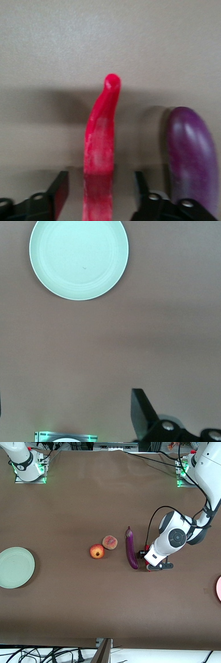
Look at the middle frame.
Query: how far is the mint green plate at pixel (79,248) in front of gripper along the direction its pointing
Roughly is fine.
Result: about 15 in
